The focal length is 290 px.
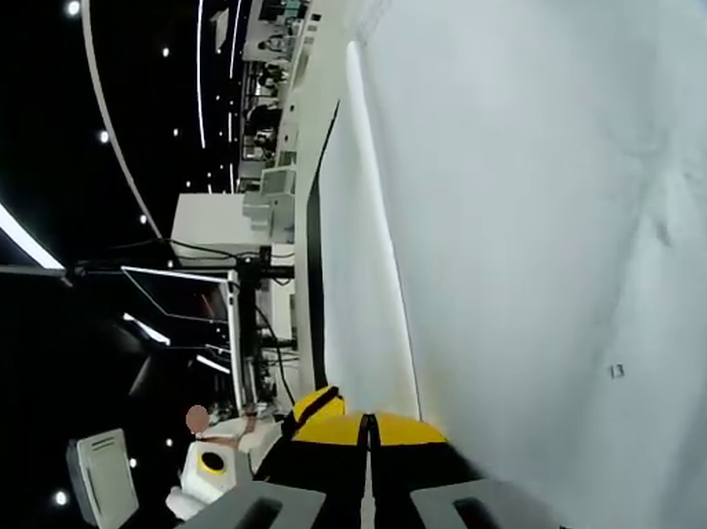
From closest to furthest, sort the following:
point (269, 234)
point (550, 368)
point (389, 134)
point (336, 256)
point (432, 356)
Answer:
point (550, 368) < point (432, 356) < point (389, 134) < point (336, 256) < point (269, 234)

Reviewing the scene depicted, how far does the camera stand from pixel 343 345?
209 millimetres

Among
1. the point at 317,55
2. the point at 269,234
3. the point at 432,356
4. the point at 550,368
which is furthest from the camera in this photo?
the point at 269,234

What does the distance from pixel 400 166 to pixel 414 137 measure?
0.048 feet

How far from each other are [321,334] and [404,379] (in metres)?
0.200

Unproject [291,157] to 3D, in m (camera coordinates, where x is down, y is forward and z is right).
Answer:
(-1.196, 3.046, -0.689)

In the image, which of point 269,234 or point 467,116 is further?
point 269,234

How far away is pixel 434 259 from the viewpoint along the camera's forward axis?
8.7 centimetres

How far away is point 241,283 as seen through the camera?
0.553 metres

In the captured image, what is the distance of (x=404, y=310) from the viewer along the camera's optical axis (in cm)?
10.7

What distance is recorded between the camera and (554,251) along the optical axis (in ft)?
0.145

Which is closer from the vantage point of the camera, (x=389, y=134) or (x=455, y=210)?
(x=455, y=210)

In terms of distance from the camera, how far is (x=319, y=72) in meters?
0.482

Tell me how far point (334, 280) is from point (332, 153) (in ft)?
0.421

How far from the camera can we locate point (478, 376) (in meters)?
0.065

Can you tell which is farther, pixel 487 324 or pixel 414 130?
pixel 414 130

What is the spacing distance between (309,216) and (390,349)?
0.332 metres

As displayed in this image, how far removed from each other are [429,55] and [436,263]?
79 millimetres

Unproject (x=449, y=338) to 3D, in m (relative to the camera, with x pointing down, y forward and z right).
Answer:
(0.021, 0.078, 0.028)

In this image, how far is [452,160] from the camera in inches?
3.04

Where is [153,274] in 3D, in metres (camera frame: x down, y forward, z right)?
(0.012, 0.488, -0.403)

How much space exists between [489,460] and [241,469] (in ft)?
0.824

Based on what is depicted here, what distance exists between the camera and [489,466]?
0.181ft
